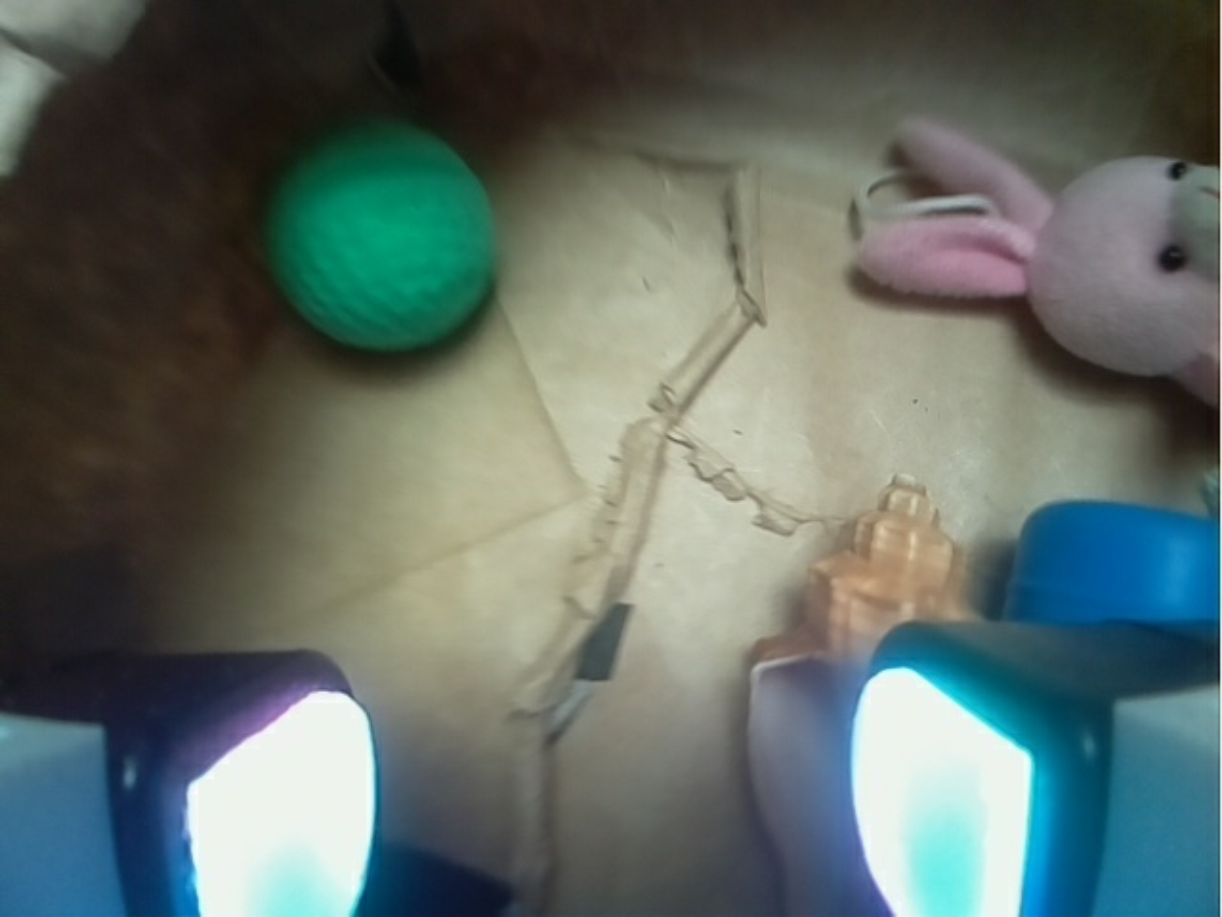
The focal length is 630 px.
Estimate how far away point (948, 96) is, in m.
0.119
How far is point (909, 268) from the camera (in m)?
0.118
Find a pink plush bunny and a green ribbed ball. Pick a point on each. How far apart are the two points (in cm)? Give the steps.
Pink plush bunny: at (1114, 258), depth ≈ 9.5 cm
Green ribbed ball: at (379, 220), depth ≈ 10.0 cm
Offset across the image ≈ 12.0 cm
Depth offset = 10.0 − 9.5 = 0.5 cm
Straight-line distance = √(offset across the image² + depth offset²) = √(12.0² + 0.5²) = 12.0 cm
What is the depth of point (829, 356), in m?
0.120
